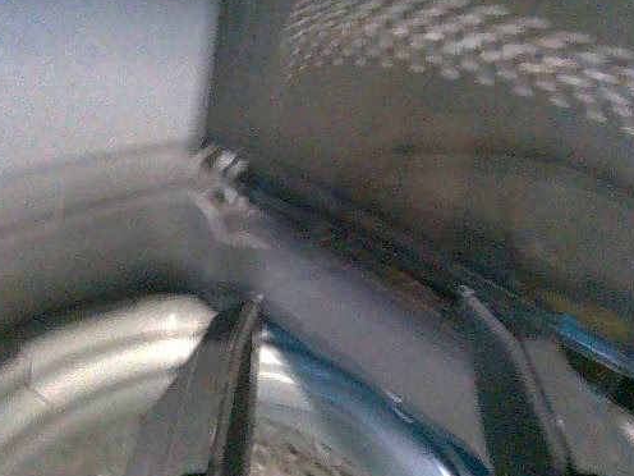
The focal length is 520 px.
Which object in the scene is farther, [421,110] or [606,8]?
[421,110]

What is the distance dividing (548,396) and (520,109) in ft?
0.750

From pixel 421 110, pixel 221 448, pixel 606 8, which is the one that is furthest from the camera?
pixel 421 110

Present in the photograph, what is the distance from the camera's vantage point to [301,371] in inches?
16.28

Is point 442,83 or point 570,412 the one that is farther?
point 442,83

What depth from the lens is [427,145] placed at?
1.026ft

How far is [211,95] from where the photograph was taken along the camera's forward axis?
429mm

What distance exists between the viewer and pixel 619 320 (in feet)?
0.860

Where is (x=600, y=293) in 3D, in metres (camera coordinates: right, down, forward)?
(0.145, 0.029, 0.266)

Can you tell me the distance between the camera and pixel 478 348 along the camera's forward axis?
9.7cm

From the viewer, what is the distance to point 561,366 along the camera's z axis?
79mm

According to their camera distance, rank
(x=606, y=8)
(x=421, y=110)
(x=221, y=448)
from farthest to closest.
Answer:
(x=421, y=110) > (x=606, y=8) > (x=221, y=448)

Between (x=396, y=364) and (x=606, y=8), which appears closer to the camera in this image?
(x=606, y=8)

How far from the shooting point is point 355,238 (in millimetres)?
363

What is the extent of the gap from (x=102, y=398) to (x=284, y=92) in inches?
10.70

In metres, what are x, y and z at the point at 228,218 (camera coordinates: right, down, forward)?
(-0.070, -0.016, 0.407)

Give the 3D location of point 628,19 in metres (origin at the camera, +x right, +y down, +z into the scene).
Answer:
(0.136, -0.096, 0.229)

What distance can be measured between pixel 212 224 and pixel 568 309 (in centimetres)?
25.7

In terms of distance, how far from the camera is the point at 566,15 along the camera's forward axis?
24.5cm

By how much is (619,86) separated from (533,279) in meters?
0.106

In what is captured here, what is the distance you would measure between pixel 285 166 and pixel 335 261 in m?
0.087

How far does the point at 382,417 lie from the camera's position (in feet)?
1.291

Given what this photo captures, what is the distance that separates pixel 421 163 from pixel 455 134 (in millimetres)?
28
